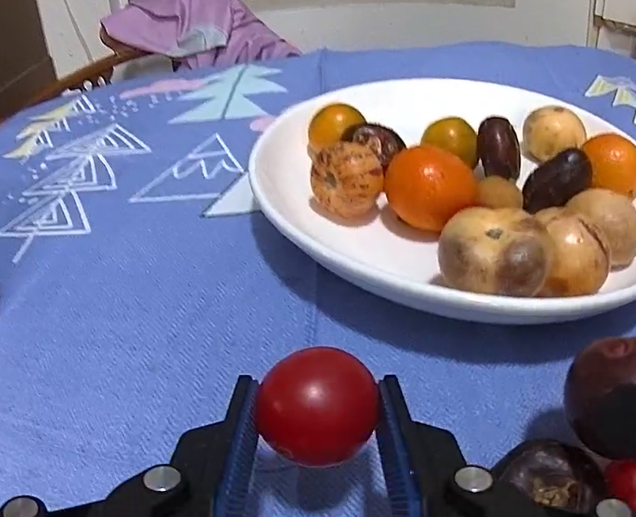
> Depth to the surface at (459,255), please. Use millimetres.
166 mm
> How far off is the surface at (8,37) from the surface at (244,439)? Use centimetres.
128.5 cm
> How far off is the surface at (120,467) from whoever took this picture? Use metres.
0.153 m
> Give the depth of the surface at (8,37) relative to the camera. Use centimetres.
92.0 cm
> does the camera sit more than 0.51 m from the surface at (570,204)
no
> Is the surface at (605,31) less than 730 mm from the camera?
no
